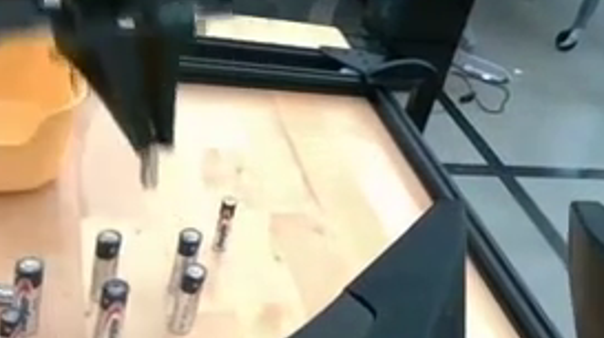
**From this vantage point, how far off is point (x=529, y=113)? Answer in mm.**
2912

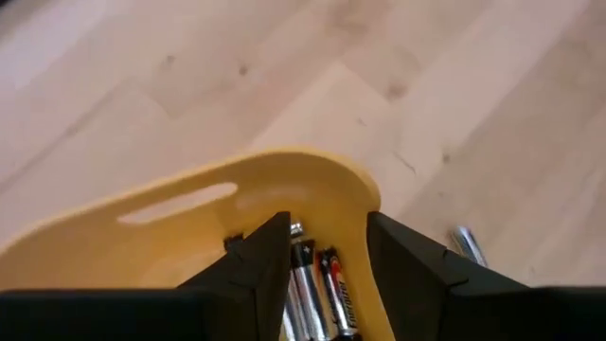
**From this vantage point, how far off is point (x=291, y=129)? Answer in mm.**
193

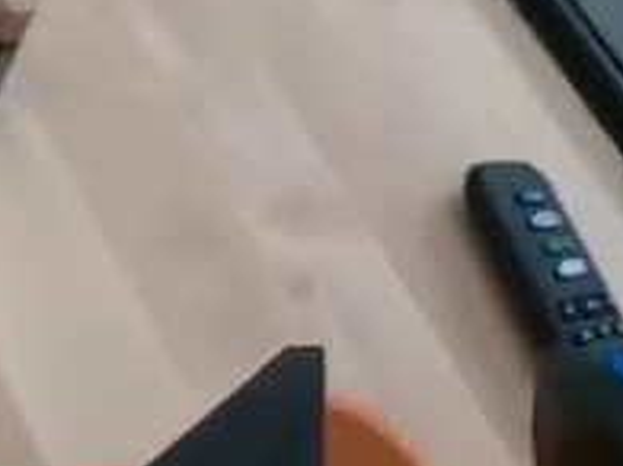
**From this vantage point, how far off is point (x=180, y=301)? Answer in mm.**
300

